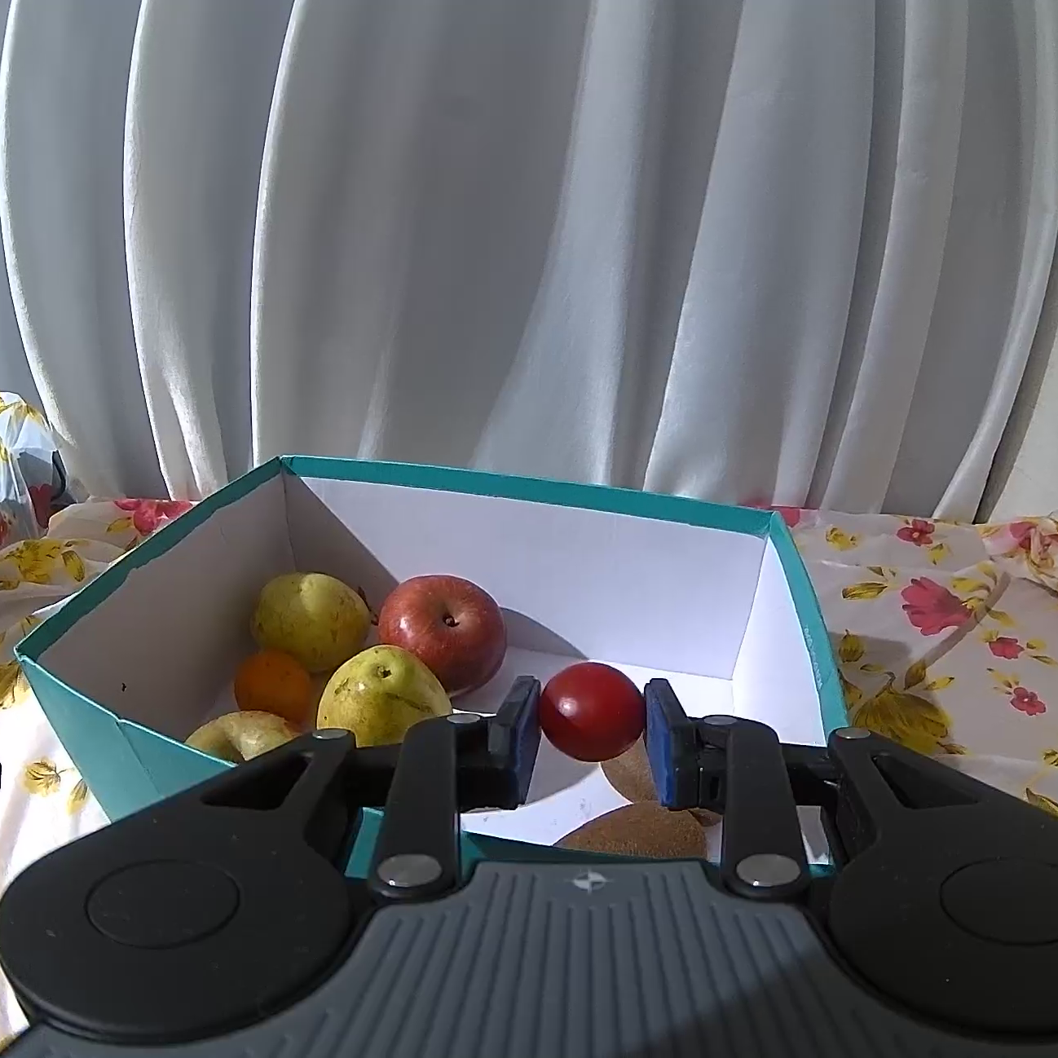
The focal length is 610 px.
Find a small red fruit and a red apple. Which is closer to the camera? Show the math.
Small red fruit: at (590, 710), depth ~ 12.8 cm
Red apple: at (443, 631), depth ~ 29.1 cm
Compare the depths: 12.8 < 29.1
Closer: small red fruit
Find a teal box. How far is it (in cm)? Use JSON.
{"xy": [77, 700], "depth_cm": 14.0}
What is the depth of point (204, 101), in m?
0.30
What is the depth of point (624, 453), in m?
0.52
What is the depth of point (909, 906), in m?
0.05
